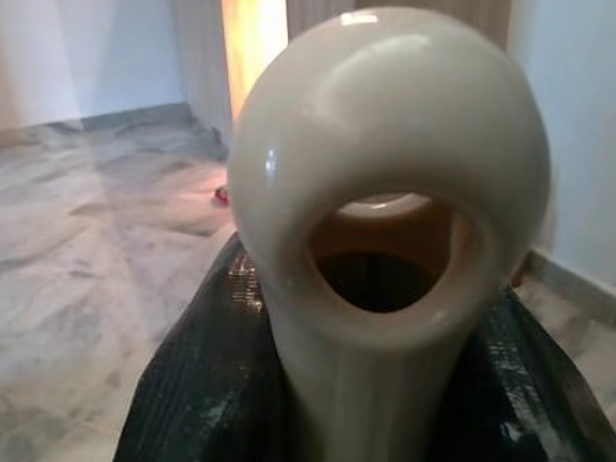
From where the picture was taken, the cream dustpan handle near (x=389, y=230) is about 0.064 meters away.
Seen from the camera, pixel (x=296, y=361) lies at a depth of 0.061 meters.
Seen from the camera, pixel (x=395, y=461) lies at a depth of 0.072 meters.
